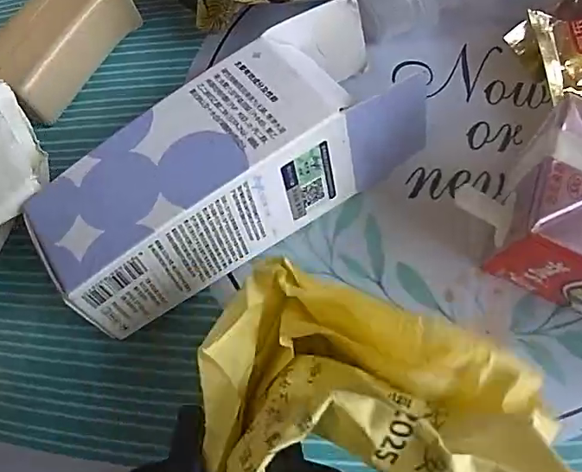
**Question:** Which is nearer in depth, the spot at (175, 313) or the spot at (119, 242)?
**Answer:** spot at (119, 242)

**Question:** Which is nearer in depth, the spot at (553, 83) or the spot at (155, 261)?
**Answer:** spot at (155, 261)

**Question:** Which is nearer in depth, the spot at (23, 28) or the spot at (467, 419)?
**Answer:** spot at (467, 419)

**Question:** The spot at (213, 280) — depth, in inches? Round it.
**Answer:** 6

**Question:** The spot at (467, 419) is how far from the spot at (553, 83), in inches? Round it.
**Answer:** 5

